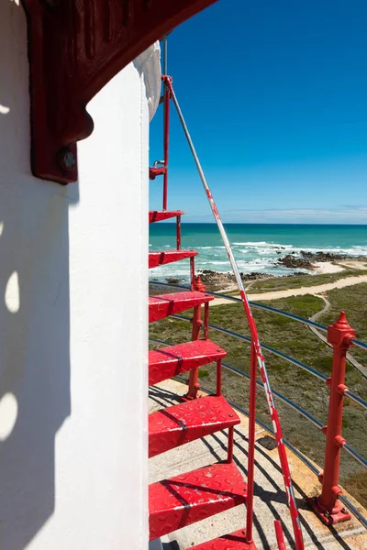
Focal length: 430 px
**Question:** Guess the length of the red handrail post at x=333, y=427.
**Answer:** Approx. 1.05 metres.

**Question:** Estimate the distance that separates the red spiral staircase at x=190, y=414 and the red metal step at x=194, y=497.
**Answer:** Approx. 0.33 metres.

